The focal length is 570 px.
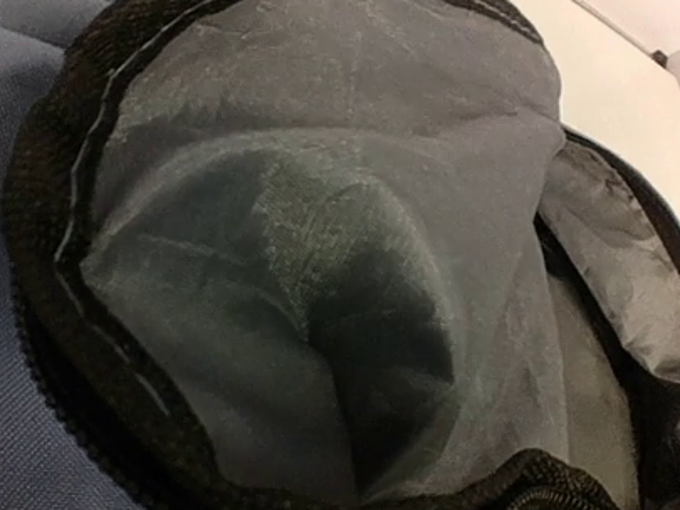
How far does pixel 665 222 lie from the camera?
10.23 inches

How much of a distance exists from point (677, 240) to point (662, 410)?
0.095m

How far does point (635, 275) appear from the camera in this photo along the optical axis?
0.270 m

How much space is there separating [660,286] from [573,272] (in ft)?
0.162

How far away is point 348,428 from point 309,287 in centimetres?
2.8

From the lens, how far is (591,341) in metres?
0.276

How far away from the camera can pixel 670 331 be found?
10.68 inches

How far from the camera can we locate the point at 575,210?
270 mm

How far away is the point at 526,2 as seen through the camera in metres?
0.432

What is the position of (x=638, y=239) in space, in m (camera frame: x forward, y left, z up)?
(0.267, -0.153, 0.010)

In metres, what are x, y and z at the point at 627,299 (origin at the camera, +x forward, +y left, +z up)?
(0.271, -0.149, -0.021)

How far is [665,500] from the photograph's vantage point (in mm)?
272

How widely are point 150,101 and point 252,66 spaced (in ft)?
0.072

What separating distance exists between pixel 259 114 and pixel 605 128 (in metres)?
0.415

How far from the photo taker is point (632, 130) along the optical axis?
48.4 centimetres

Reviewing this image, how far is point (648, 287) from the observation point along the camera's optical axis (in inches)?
10.62

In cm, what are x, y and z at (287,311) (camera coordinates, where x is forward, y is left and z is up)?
(10.8, 1.0, -1.1)

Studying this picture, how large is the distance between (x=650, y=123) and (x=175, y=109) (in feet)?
1.841
